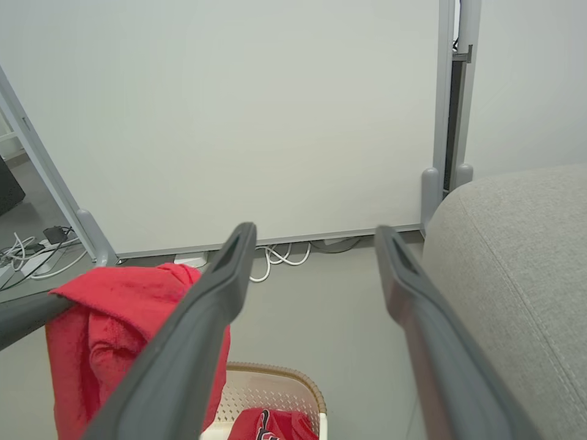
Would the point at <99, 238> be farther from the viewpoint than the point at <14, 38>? yes
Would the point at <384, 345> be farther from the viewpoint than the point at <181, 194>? no
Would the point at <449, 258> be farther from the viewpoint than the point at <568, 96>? no
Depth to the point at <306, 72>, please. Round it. ~62 centimeters
